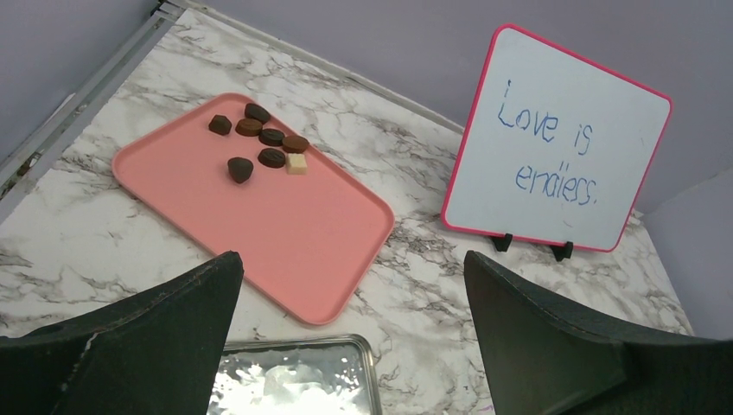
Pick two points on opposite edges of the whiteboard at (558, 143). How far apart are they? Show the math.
True size ≈ 29.5 cm
Edges: (527, 239), (587, 59)
Size in pixels = √((587 − 527)² + (239 − 59)²) = 190 px
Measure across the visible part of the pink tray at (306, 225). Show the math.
True size ≈ 31.0 cm
Edges: (164, 125), (362, 275)
Size in pixels = √((362 − 164)² + (275 − 125)²) = 248 px
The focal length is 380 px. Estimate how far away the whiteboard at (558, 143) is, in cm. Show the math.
Depth = focal length × true size ÷ size in pixels = 380 × 29.5 ÷ 190 = 59.0 cm
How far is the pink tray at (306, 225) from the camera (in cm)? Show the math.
Depth = focal length × true size ÷ size in pixels = 380 × 31.0 ÷ 248 = 47.5 cm
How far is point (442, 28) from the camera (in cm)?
64.8
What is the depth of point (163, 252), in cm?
38.7
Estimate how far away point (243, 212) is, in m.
0.450
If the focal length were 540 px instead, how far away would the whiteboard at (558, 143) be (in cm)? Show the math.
Depth = focal length × true size ÷ size in pixels = 540 × 29.5 ÷ 190 = 83.8 cm
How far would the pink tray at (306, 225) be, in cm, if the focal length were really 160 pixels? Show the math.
Depth = focal length × true size ÷ size in pixels = 160 × 31.0 ÷ 248 = 20.0 cm
